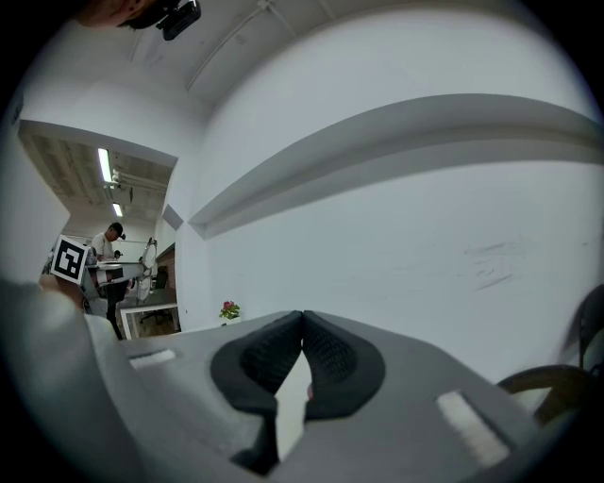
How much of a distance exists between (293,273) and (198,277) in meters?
0.948

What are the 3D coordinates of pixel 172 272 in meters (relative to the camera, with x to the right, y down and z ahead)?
(-2.326, 0.570, 1.958)

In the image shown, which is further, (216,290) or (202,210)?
(216,290)

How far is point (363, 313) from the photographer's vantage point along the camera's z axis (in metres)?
0.420

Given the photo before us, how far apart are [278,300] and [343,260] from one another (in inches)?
13.58

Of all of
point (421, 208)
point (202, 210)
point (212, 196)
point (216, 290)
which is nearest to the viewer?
point (421, 208)

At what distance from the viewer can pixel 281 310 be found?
0.595 m

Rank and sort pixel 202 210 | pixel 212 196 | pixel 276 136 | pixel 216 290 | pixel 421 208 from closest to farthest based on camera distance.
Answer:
pixel 421 208, pixel 276 136, pixel 212 196, pixel 202 210, pixel 216 290

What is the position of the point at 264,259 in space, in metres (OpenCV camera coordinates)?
(-0.190, 0.097, 0.678)

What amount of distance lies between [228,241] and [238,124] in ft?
2.510

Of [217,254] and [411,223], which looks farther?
[217,254]

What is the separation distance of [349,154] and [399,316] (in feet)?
1.982

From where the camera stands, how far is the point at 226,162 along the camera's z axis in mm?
692

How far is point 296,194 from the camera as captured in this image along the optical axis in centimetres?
61.4

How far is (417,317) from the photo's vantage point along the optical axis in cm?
33.2

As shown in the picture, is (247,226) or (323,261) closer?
(323,261)

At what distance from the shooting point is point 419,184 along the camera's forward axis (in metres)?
0.365

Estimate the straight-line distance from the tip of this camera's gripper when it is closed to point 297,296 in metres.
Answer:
0.488

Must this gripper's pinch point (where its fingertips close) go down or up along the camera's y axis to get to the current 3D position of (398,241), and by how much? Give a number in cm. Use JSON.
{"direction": "up", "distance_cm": 4.7}

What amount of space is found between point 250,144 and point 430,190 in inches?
29.70

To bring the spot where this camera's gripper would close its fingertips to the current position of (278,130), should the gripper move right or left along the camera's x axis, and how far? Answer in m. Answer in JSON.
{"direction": "left", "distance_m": 0.092}

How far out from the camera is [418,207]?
14.40 inches

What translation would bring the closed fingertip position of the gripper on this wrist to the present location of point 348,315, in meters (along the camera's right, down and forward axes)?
(0.162, 0.208, 0.339)

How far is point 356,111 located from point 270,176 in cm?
43.7

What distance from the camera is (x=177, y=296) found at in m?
1.021

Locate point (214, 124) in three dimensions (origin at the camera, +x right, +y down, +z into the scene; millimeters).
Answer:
(-886, -1157, 1044)

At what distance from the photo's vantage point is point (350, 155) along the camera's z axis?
496 millimetres
